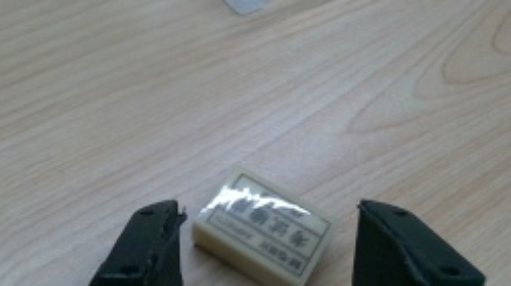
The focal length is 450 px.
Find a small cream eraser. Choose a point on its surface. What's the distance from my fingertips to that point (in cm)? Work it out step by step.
Where the fingertips would meet: at (262, 240), depth ≈ 11.4 cm
Small cream eraser: at (262, 233), depth ≈ 11.5 cm
Forward = object depth − fingertip depth = 11.5 − 11.4 = 0.1 cm
Right of the fingertips ≈ 0.0 cm
Down from the fingertips ≈ -0.1 cm
Distance = √(forward² + right² + down²) = √(0.1² + 0.0² + (-0.1)²) = 0.1 cm
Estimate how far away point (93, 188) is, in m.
0.132
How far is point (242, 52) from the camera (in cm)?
16.1
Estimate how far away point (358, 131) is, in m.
0.147
